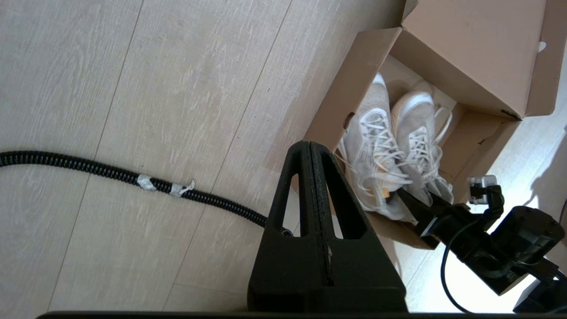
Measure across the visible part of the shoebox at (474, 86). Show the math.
True size: about 34.7 cm
Opposite edges: (356, 37), (543, 115)
Size in pixels = sqrt((543 - 356)^2 + (115 - 37)^2) = 203 px
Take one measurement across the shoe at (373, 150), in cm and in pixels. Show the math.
True size: about 10.2 cm
Opposite edges: (343, 159), (397, 144)
Size in pixels = sqrt((397 - 343)^2 + (159 - 144)^2) = 56 px
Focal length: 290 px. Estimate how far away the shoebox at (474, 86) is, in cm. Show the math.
Distance from the camera = focal length * true size / size in pixels = 290 * 34.7 / 203 = 49.6 cm
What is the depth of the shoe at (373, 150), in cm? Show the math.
Distance from the camera = focal length * true size / size in pixels = 290 * 10.2 / 56 = 52.8 cm
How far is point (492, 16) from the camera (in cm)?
46.3
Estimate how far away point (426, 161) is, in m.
0.55
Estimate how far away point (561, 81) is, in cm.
61.6
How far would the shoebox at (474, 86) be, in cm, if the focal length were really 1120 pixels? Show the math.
Distance from the camera = focal length * true size / size in pixels = 1120 * 34.7 / 203 = 191.4 cm
